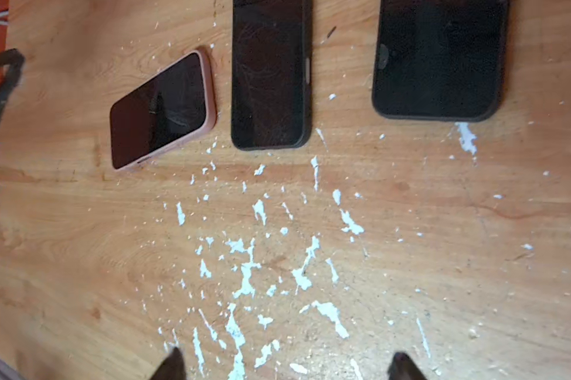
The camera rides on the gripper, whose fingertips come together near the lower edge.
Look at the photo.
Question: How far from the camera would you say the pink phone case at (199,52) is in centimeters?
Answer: approx. 36.1 centimeters

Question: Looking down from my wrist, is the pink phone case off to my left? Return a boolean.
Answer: true

